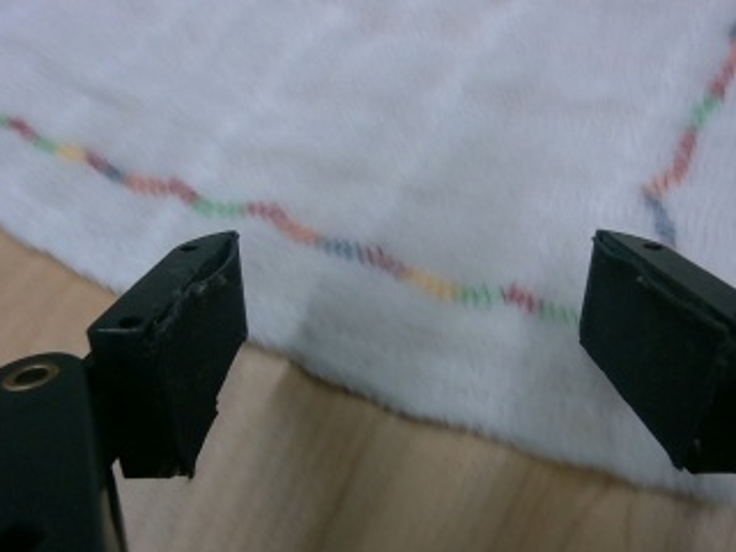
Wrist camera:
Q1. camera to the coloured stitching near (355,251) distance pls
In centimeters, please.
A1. around 12.4 cm

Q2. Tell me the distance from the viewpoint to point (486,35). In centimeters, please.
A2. around 14.6 cm

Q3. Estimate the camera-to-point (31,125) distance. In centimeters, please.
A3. around 15.4 cm

